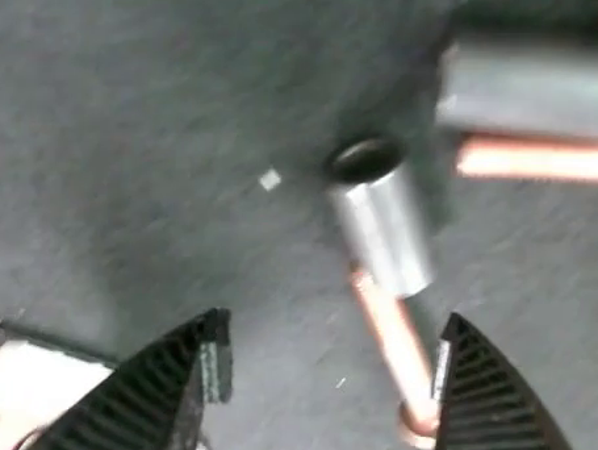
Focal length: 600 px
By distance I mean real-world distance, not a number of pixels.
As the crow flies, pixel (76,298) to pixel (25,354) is 4.6 cm.
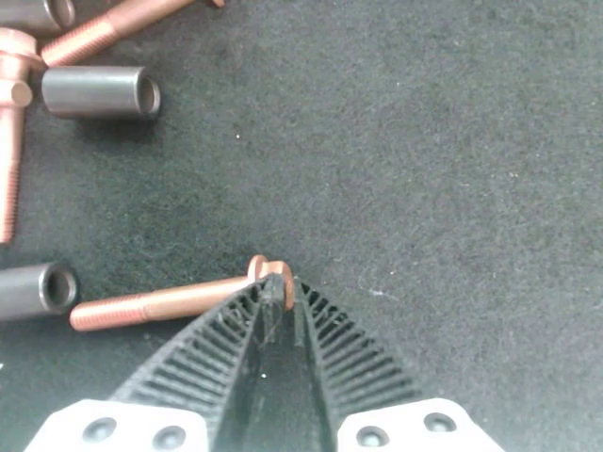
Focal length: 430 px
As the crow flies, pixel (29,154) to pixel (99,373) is 8.7 cm.
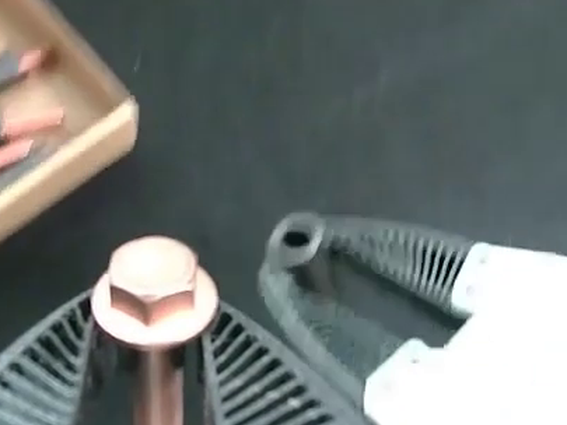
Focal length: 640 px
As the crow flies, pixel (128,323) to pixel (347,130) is 26.7 cm.
